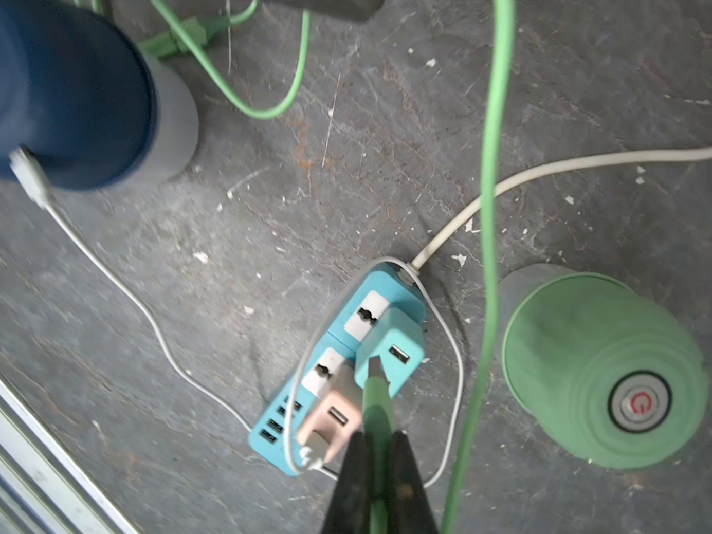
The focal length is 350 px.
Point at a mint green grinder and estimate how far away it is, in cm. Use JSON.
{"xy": [603, 363], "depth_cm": 15.6}
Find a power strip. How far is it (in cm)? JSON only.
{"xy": [380, 294], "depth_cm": 23.5}
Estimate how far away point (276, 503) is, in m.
0.294
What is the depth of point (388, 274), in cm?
23.5
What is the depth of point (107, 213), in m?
0.260
